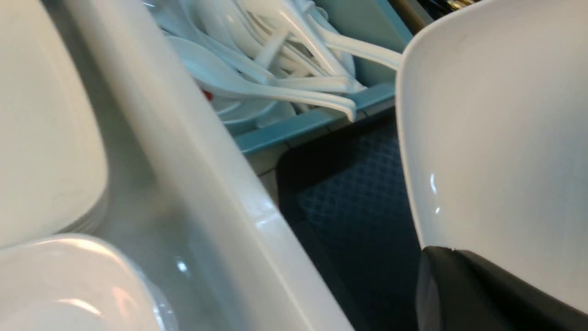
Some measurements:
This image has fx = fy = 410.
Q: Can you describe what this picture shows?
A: A close-up view shows white dishes in a pale bin, a blue-green container of white spoons, a dark textured surface, and a large white item near a dark gripper.
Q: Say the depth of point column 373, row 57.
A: 0.343 m
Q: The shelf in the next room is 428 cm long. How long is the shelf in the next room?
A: The shelf in the next room is 428 cm long.
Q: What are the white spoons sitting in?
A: A blue-green container
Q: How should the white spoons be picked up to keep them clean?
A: By their handles
